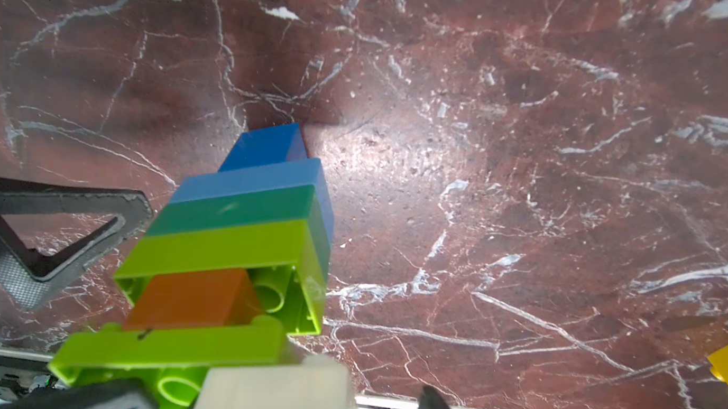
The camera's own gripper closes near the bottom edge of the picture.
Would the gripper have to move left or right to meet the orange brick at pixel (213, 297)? left
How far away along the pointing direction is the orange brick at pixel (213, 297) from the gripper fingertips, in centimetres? around 1.7 centimetres
